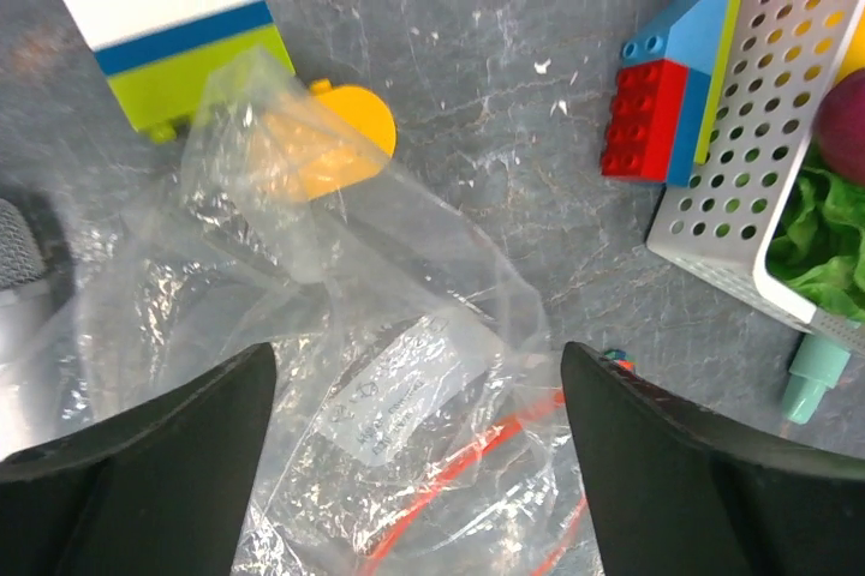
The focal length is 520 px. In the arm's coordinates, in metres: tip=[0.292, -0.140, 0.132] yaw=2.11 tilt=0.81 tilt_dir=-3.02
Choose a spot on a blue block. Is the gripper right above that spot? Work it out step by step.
Blue block: pixel (680, 36)
Where the gripper would land: (325, 293)
Offset right in the image: about 0.188 m
Offset up in the image: about 0.133 m
Image right, in the arm's axes = (cos(yaw), sin(yaw)) = (cos(2.11), sin(2.11)) = (-0.513, 0.858)
Image up, in the arm's axes = (-sin(yaw), cos(yaw)) = (-0.858, -0.513)
Move = offset right * image right + offset up * image up = 0.188 * (-0.513, 0.858) + 0.133 * (-0.858, -0.513) = (-0.211, 0.093) m
Target = tip + move = (0.292, -0.140) + (-0.211, 0.093) = (0.081, -0.047) m
Distance to move = sqrt((-0.211)^2 + 0.093^2) = 0.231 m
Lined up (within 0.02 m)? 0.231 >= 0.02, so no
